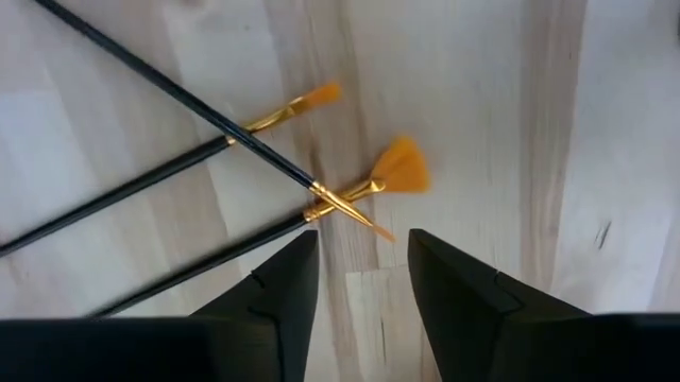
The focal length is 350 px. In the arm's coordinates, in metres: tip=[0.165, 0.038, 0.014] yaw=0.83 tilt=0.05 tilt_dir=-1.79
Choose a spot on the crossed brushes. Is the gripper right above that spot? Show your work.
Crossed brushes: at (338, 203)
Going straight down, the gripper lands at: (368, 210)
Gap right in the picture: about -0.011 m
Gap up in the picture: about 0.003 m
Picture right, in the arm's axes = (cos(yaw), sin(yaw)) = (cos(0.83), sin(0.83)) = (0.675, 0.738)
Picture up, in the arm's axes = (-sin(yaw), cos(yaw)) = (-0.738, 0.675)
Move = gap right * picture right + gap up * picture up = -0.011 * (0.675, 0.738) + 0.003 * (-0.738, 0.675) = (-0.010, -0.006) m
Goal = tip + move = (0.165, 0.038) + (-0.010, -0.006) = (0.155, 0.032) m
Length of the move = sqrt((-0.010)^2 + (-0.006)^2) = 0.012 m
Lined up (within 0.02 m)? 0.012 < 0.02, so yes
